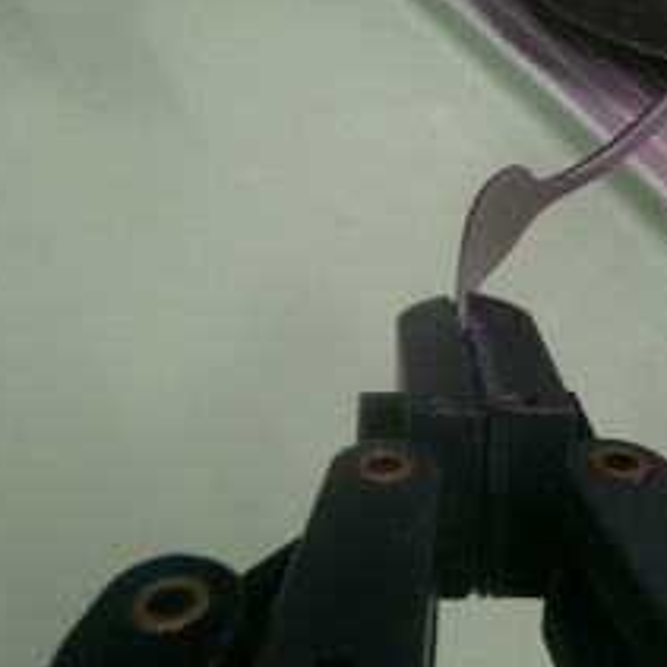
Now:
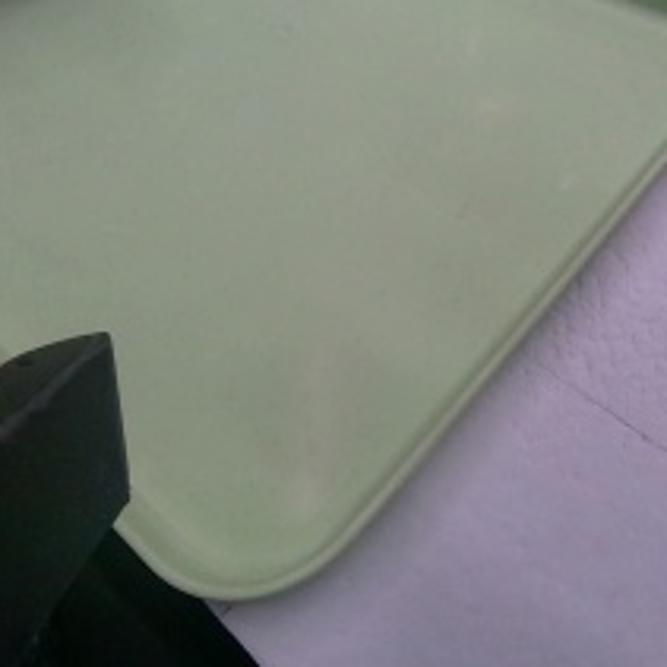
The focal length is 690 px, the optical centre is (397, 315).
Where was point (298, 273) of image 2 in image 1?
hidden
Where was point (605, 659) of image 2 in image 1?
out of view
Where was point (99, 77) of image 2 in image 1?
[108, 211]
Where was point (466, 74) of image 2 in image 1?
hidden
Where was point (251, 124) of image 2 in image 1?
[254, 351]
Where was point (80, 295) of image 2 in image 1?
out of view
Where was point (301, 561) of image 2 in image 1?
out of view
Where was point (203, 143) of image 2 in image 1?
[191, 360]
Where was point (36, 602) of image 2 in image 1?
on the gripper
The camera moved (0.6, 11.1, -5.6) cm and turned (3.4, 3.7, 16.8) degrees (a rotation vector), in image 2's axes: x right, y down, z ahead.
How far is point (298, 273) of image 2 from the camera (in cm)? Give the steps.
Same point in image 1: hidden, so can't triangulate
Estimated depth ≈ 22.6 cm
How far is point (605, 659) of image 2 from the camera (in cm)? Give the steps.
Same point in image 1: out of view, so can't triangulate
Estimated depth ≈ 16.1 cm
